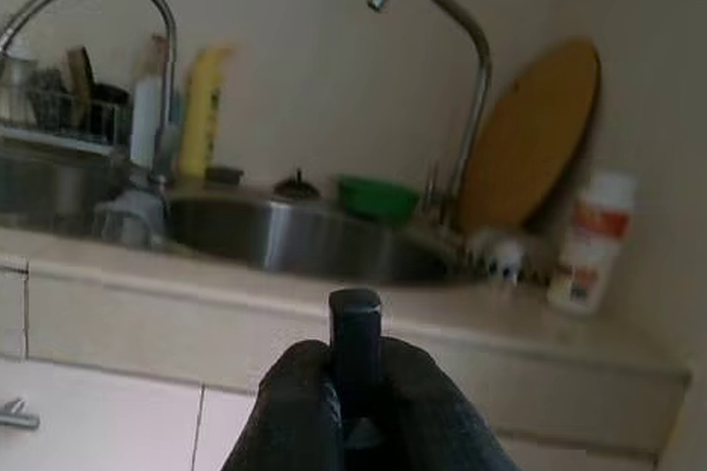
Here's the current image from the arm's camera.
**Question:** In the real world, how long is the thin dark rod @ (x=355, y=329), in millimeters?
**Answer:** 17 millimeters

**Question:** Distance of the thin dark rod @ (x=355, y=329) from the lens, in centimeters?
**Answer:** 8.1 centimeters

